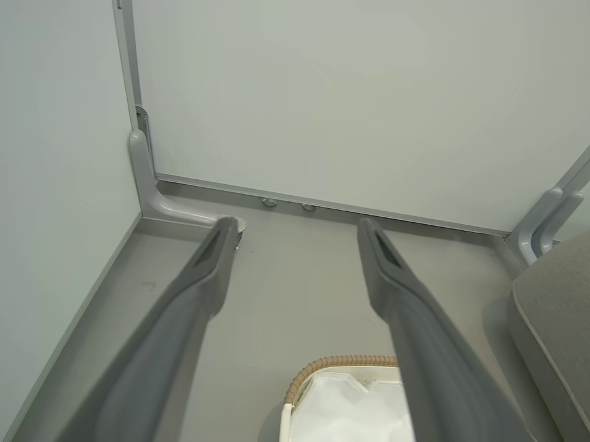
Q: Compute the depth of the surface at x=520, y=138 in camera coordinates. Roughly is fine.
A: I'd estimate 63 centimeters.
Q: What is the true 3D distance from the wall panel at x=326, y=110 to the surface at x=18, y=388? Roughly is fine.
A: Close to 62 centimeters.
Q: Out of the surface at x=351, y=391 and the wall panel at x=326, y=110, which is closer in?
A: The surface at x=351, y=391 is nearer.
